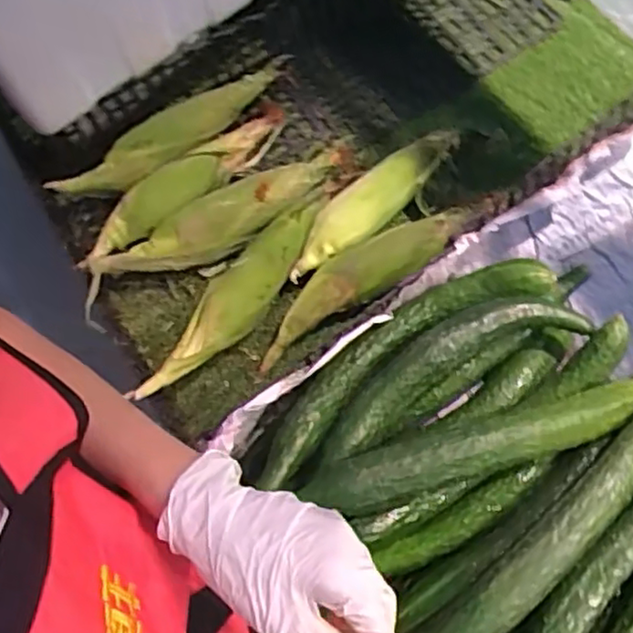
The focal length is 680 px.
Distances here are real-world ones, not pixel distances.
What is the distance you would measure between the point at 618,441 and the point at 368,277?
0.30m

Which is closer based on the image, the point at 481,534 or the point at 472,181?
the point at 481,534

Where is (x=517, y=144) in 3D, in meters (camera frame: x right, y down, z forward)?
(0.258, -0.221, 0.868)

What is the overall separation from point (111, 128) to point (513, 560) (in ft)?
2.12

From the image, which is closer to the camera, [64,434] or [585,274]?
[64,434]

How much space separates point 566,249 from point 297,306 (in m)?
0.32

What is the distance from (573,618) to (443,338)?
0.879 ft

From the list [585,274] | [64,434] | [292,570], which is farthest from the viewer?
[585,274]

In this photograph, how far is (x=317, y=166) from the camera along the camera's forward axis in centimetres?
83.4

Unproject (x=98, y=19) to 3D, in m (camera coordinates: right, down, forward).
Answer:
(-0.239, -0.326, 0.742)

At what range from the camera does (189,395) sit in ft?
2.58

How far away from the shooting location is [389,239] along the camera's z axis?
0.77 m

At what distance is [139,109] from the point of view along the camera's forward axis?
31.69 inches

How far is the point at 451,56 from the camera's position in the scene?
35.88 inches

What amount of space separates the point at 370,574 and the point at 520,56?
0.74 meters

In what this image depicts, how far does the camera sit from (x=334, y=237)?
0.78 metres

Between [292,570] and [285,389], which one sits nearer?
[292,570]

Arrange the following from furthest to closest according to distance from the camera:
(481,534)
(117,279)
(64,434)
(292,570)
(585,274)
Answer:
1. (117,279)
2. (585,274)
3. (481,534)
4. (292,570)
5. (64,434)

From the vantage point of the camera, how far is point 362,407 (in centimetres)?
65.8

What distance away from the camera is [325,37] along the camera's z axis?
899 millimetres

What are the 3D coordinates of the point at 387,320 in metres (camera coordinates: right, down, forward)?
(0.073, 0.004, 0.701)

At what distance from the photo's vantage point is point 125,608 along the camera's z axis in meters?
0.36

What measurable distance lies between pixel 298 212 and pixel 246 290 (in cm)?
11.6
